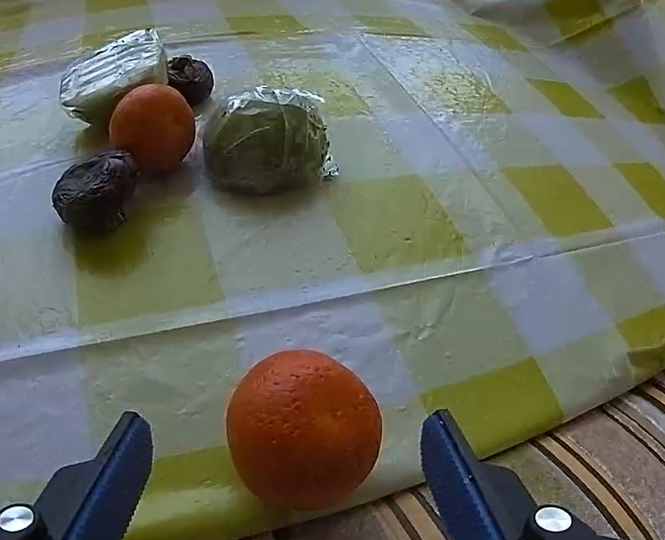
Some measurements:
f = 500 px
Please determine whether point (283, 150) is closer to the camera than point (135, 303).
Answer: no
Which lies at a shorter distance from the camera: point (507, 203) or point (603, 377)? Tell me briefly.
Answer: Point (603, 377), by the look of it.
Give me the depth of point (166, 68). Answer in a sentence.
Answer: I'd estimate 22.9 centimetres.
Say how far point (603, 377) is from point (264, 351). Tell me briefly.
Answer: About 14.5 centimetres, straight-line.
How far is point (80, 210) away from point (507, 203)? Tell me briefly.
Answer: roughly 20.7 centimetres
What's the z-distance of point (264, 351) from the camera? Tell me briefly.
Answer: Looks like 17.3 centimetres.
